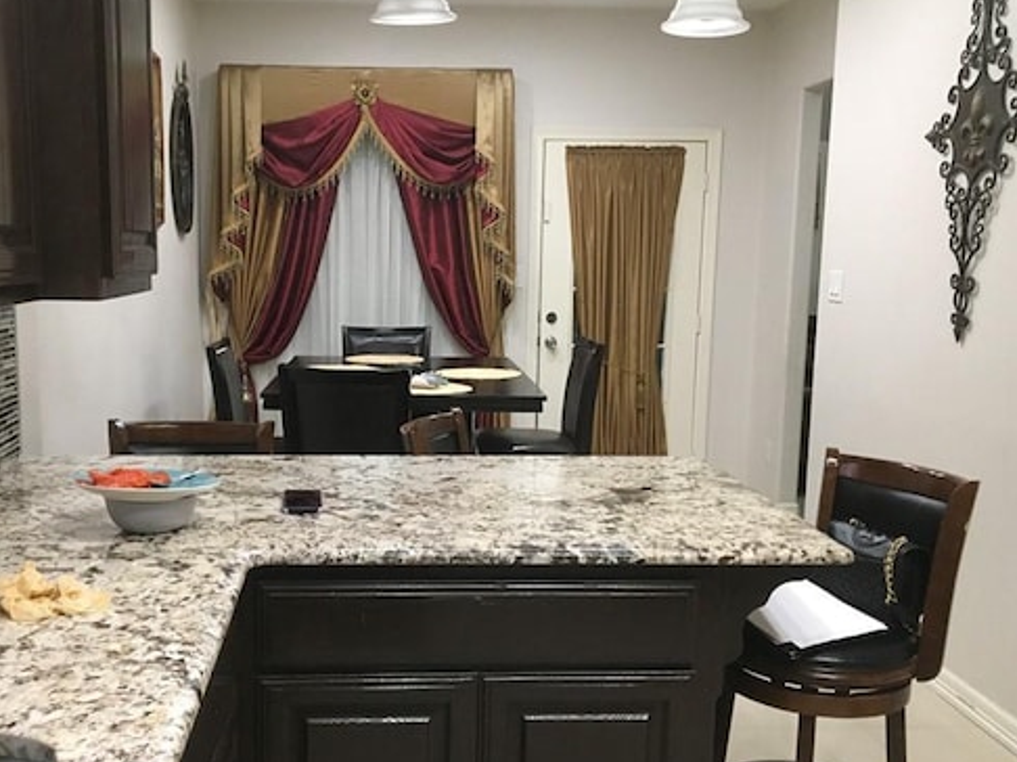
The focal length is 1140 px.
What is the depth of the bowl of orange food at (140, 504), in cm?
194.5
